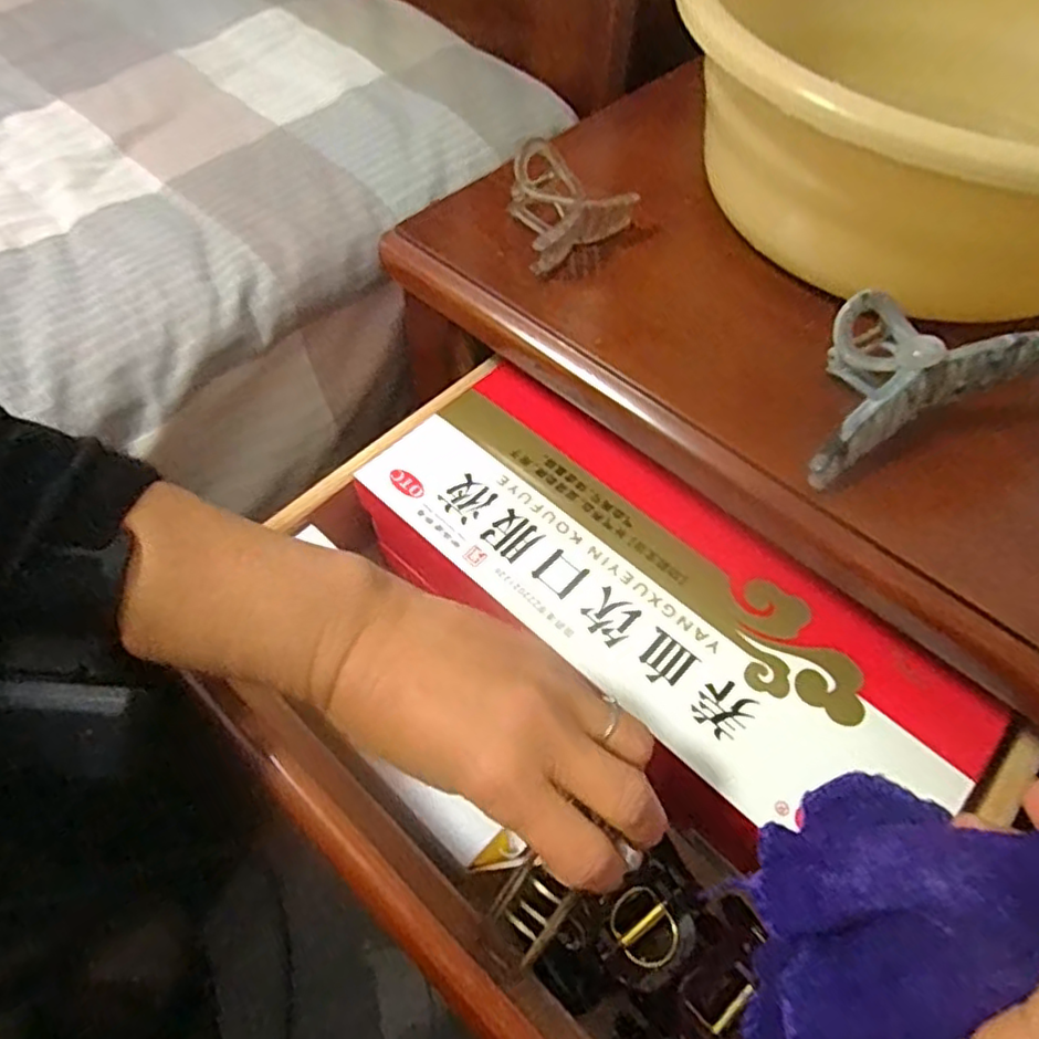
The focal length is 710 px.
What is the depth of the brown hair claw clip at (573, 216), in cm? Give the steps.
Endpoints: (514, 158), (629, 227)
Actual span ≈ 7.6 cm
Apparent span = √((629 − 514)² + (227 − 158)²) = 134 px
Depth = focal length × actual span / apparent span = 710 × 7.6 / 134 = 40.3 cm
